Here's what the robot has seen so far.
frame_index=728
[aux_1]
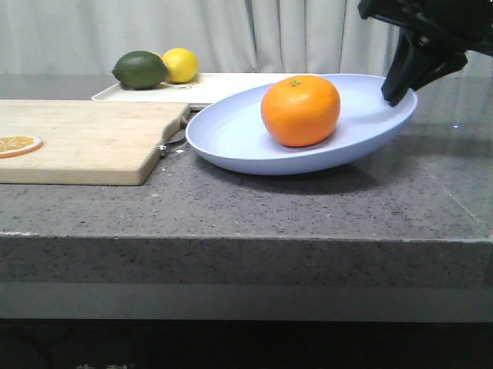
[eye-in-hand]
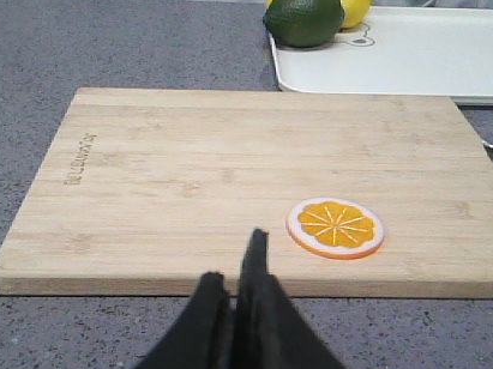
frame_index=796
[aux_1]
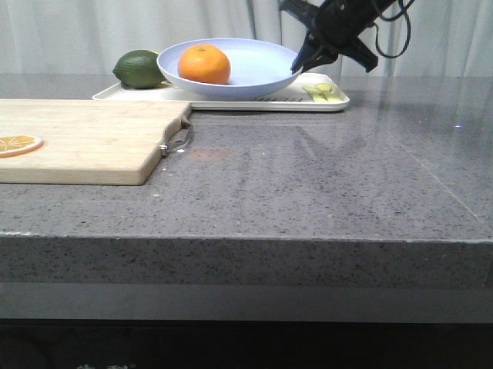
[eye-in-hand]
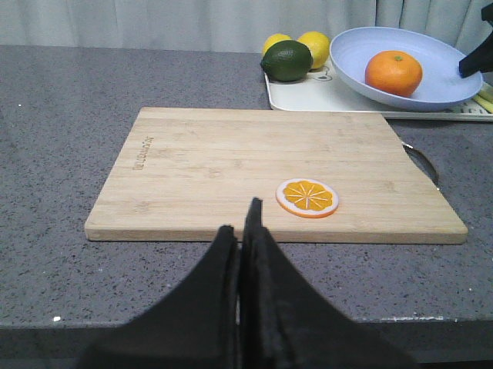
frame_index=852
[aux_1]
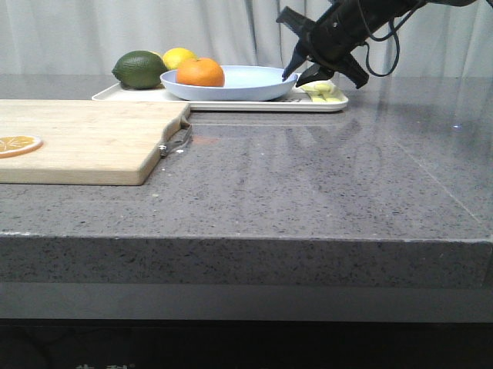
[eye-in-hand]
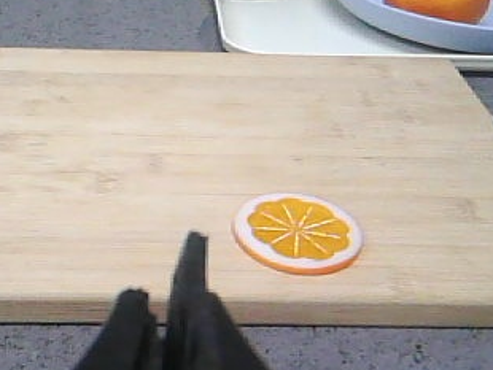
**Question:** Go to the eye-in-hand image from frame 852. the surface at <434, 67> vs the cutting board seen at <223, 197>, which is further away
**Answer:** surface at <434, 67>

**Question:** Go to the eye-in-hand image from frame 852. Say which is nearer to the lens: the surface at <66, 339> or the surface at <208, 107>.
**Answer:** surface at <66, 339>

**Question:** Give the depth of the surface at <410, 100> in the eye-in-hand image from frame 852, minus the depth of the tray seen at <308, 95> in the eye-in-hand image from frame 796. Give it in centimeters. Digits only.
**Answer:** -12.8

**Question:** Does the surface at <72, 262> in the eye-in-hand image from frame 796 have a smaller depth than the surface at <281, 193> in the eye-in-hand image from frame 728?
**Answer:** yep

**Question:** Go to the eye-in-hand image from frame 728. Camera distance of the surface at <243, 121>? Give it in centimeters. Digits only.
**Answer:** 46.9

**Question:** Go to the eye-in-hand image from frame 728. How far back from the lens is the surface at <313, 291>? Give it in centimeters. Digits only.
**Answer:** 32.8

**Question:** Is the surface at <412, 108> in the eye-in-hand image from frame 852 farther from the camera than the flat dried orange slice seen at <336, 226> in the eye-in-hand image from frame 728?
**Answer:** yep

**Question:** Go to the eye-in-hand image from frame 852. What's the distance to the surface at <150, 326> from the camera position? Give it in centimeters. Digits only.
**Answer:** 11.4

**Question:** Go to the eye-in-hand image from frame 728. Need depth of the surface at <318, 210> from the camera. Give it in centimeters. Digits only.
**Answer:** 36.7

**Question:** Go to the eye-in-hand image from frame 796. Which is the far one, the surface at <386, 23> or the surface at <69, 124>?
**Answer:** surface at <386, 23>

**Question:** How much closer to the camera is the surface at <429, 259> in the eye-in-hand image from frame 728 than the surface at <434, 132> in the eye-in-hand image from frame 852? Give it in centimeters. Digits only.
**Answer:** 11.3

